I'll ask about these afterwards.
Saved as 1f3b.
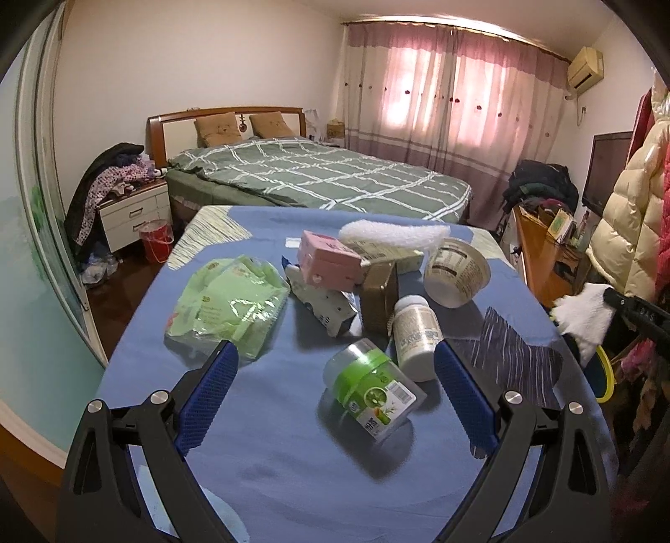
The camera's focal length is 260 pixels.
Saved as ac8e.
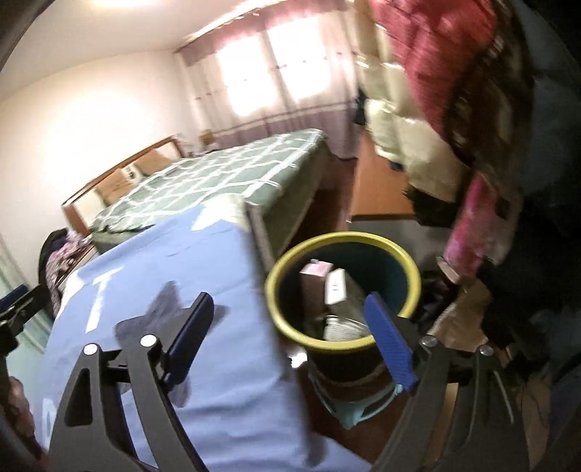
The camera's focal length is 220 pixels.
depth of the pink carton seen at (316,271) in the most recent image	38.6 cm
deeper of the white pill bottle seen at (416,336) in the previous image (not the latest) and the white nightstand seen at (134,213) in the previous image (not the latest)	the white nightstand
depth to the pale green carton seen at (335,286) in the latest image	34.8 cm
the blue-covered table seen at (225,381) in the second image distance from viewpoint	18.7 cm
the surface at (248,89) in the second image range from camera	267.0 cm
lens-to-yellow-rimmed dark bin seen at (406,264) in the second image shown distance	31.3 cm
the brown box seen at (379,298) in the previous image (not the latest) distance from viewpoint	23.7 cm
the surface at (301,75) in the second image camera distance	236.4 cm
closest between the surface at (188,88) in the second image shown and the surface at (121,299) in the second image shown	the surface at (121,299) in the second image shown
